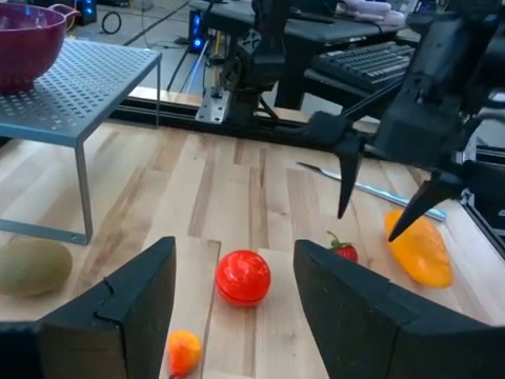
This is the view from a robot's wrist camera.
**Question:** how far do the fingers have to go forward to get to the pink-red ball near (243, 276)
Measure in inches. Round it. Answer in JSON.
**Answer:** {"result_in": 7}

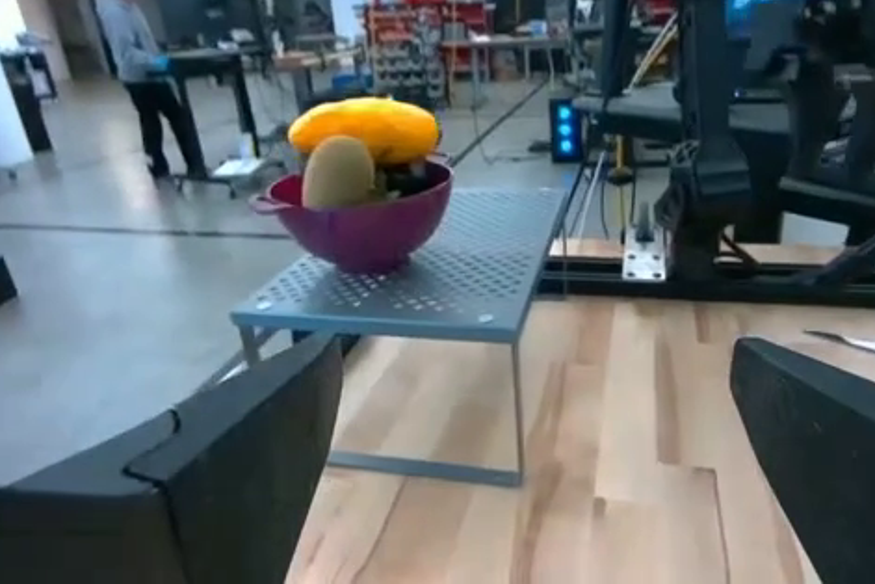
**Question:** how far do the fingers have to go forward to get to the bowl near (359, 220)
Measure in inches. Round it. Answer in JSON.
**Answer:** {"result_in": 12}

